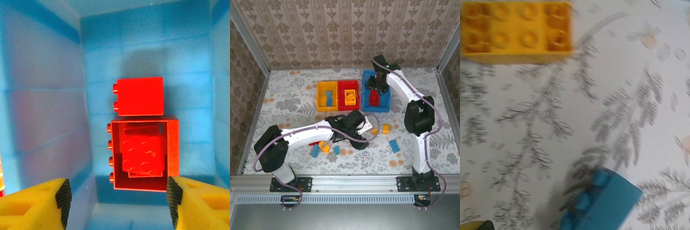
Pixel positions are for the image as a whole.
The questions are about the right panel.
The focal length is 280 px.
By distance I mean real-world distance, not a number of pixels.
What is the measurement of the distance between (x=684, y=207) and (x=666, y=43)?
0.359 feet

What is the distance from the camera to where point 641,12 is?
7.40 inches

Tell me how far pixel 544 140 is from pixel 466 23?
81mm

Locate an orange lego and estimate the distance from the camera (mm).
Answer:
(515,31), 163 mm

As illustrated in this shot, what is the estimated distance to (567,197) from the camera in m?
0.172

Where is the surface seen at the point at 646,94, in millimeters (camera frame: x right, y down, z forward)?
(47, -13, 182)

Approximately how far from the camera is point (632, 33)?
18.6 cm

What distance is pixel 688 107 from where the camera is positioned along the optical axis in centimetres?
18.2

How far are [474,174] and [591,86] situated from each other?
91 mm

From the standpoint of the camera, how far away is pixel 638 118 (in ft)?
0.590

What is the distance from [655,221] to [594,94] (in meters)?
0.091

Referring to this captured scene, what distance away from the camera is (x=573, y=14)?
186 millimetres

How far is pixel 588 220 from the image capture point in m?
0.141

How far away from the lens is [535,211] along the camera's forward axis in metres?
0.170

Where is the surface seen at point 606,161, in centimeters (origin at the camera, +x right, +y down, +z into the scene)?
(2.0, 3.0, 17.6)
